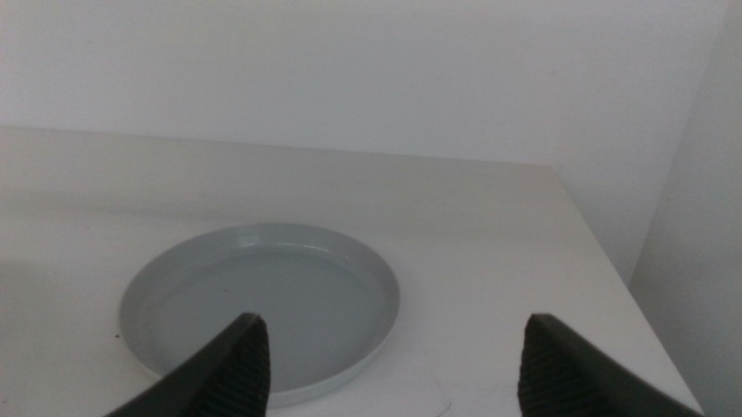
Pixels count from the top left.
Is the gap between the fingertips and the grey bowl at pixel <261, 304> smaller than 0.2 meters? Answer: no
